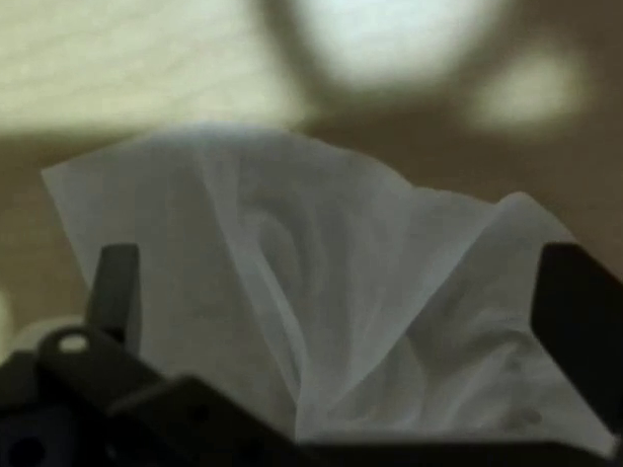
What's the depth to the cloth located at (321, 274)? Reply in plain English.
19.4 cm, roughly.
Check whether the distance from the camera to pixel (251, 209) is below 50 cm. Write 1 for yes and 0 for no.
1
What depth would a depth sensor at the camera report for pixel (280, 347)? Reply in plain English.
Estimated at 19.8 cm.
